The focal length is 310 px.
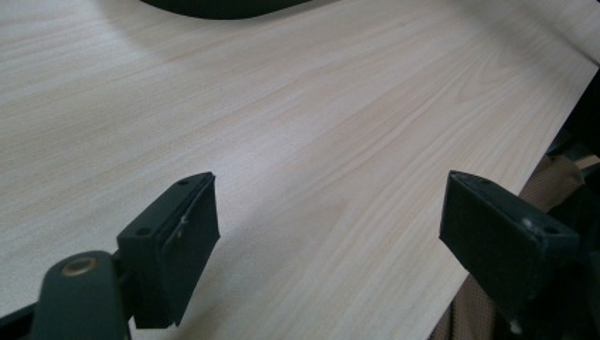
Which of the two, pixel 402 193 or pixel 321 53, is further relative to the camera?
pixel 321 53

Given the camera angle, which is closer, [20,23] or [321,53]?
[20,23]

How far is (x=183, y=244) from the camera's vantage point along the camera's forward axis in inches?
2.99

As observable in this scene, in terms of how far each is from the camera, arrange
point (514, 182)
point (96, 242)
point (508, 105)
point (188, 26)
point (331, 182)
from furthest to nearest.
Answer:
point (508, 105) > point (514, 182) > point (188, 26) > point (331, 182) > point (96, 242)

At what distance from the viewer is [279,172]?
15.7 cm

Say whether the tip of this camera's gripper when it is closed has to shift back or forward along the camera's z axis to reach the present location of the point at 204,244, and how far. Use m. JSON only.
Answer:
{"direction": "back", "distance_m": 0.024}

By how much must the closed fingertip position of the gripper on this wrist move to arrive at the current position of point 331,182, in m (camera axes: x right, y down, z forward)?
(0.007, -0.001, 0.051)

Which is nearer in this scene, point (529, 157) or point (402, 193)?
point (402, 193)

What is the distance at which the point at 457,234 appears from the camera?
0.091 m

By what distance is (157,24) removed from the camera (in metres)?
0.178

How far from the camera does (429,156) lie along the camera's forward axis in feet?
0.637

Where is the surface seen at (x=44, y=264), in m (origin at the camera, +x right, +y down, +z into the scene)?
(-0.093, 0.034, 0.111)

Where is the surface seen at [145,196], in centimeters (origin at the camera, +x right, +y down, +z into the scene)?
(-6.7, 1.1, 13.2)

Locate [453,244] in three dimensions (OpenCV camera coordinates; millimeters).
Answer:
(47, 23, 93)

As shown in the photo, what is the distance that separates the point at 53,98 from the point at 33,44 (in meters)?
0.035

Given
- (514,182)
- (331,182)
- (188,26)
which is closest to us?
(331,182)

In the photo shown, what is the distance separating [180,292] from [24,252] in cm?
8.0

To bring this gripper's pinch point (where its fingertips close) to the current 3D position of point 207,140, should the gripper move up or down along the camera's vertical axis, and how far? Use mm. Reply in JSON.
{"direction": "up", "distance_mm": 22}

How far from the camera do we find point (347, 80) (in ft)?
0.670

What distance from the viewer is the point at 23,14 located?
155mm

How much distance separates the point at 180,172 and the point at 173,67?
65 millimetres

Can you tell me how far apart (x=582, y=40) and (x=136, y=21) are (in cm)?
46.6

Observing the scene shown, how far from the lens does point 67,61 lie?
0.494 ft

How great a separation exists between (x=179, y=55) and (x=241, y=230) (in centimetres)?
10.6

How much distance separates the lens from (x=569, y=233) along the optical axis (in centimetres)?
6.4

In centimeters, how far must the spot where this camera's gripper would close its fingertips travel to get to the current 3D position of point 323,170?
5.3

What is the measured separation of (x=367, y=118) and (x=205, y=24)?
0.380 ft
